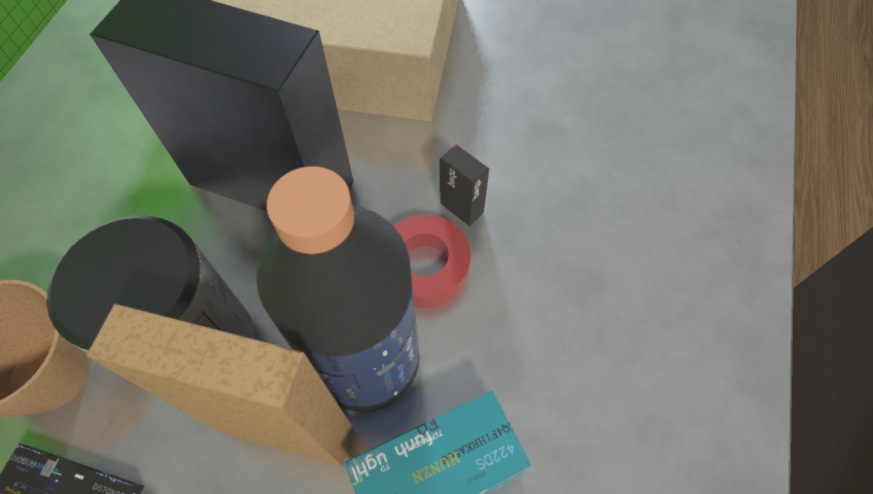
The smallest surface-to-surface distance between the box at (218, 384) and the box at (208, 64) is 13 centimetres.
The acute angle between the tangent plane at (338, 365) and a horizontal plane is 90 deg.
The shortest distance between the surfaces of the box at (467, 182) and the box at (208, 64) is 7 centimetres.
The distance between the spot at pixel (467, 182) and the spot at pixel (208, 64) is 17 centimetres.
